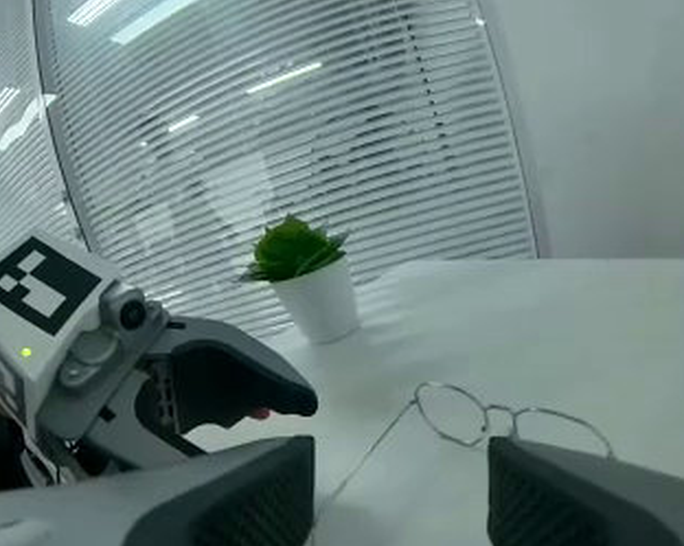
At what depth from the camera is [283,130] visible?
669 millimetres

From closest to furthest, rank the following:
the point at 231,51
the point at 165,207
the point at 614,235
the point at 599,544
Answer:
the point at 599,544
the point at 614,235
the point at 231,51
the point at 165,207

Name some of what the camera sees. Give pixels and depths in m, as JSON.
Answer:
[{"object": "lenses", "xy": [452, 413], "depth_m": 0.233}]

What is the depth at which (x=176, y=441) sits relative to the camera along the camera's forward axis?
154 mm

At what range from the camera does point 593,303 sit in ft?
0.927

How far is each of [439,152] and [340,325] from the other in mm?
423

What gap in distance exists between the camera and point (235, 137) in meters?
0.690

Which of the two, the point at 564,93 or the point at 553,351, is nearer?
the point at 553,351

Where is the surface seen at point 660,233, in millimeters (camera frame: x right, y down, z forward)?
(632, -82, 480)

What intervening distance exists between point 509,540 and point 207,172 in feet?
2.622

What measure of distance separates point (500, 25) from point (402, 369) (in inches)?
26.42

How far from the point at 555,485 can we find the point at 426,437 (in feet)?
0.587

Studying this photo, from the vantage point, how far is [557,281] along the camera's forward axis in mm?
355

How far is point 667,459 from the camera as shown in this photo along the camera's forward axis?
11.5 centimetres

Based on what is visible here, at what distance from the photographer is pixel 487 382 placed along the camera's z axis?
0.248 meters

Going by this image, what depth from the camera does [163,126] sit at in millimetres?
707

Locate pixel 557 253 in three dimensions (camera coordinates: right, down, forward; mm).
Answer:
(464, -44, 622)

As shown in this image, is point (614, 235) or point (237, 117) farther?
point (237, 117)
